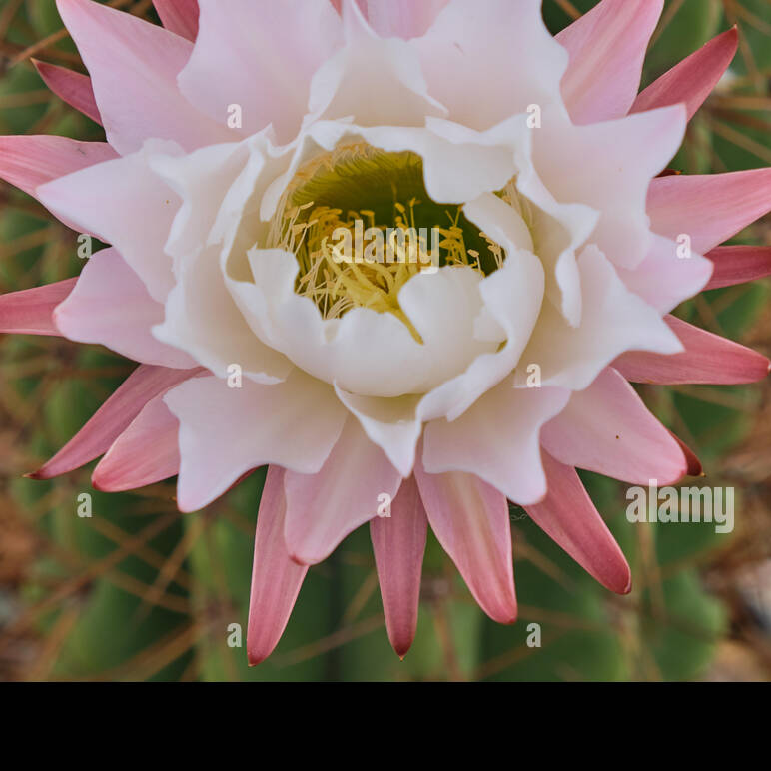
### The pale pink outer petal seen at 254,49 is how far from the camera? Round it.
about 27cm

### Depth to the blooming cactus flower seen at 392,318, please. Round it.
about 26cm

### the depth at the flower center seen at 373,230? Round it.
about 30cm

### What's the camera's distance to the pink petal seen at 272,572? Round it.
about 27cm

### what depth is the spot at 309,205 at
Round it.
about 30cm

